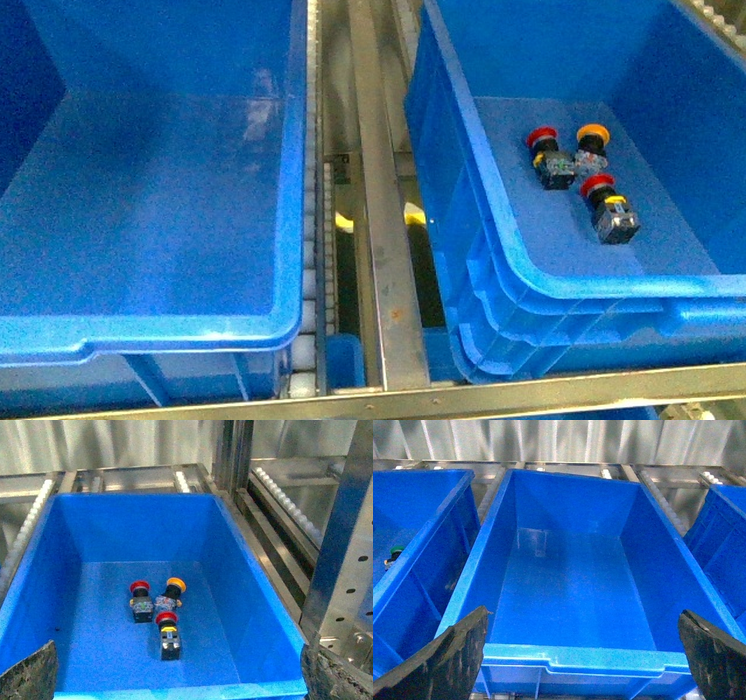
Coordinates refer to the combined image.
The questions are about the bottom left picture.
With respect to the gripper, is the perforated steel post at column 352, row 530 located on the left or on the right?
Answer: right
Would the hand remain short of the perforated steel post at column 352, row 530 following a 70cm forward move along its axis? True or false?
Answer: False.
